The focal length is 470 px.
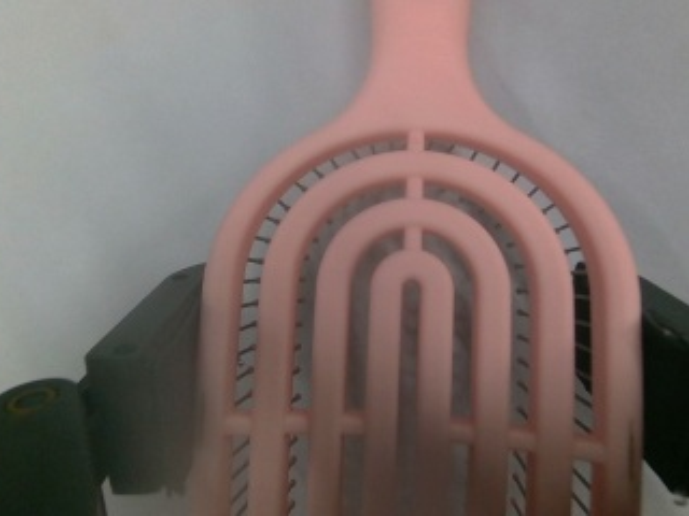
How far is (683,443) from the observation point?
0.216 ft

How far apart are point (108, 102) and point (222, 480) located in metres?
0.105

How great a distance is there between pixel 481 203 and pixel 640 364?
0.036 metres

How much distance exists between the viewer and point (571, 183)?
0.253ft

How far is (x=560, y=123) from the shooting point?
0.113m

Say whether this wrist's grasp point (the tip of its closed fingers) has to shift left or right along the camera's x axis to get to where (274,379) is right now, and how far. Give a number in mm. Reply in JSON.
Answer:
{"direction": "left", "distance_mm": 22}

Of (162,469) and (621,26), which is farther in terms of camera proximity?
(621,26)

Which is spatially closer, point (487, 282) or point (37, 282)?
point (487, 282)

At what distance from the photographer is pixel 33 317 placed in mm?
130

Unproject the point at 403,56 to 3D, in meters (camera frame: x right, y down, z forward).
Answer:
(0.011, -0.036, 0.084)

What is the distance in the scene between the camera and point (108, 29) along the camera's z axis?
0.129 metres

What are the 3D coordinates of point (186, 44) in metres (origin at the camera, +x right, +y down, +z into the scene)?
(-0.042, -0.057, 0.125)

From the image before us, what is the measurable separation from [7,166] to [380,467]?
5.15 inches

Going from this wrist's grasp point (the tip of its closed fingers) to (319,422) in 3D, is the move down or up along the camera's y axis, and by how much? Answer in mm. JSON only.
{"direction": "down", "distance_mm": 19}

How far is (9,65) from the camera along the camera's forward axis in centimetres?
13.2

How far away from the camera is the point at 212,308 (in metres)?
0.080

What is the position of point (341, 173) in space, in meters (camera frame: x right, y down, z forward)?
(-0.001, -0.015, 0.080)

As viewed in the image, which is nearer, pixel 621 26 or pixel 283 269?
pixel 283 269

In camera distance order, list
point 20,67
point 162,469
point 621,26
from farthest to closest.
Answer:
point 20,67
point 621,26
point 162,469

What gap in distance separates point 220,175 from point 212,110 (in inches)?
0.69

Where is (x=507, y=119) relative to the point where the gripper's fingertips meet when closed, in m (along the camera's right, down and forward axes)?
(0.029, -0.041, 0.002)

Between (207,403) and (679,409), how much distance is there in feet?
0.236

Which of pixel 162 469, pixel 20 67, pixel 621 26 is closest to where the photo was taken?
pixel 162 469

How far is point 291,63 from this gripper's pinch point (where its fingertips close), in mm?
63

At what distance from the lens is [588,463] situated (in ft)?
0.227

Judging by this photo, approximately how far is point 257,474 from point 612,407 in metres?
0.055

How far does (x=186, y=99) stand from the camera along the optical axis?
0.410 feet
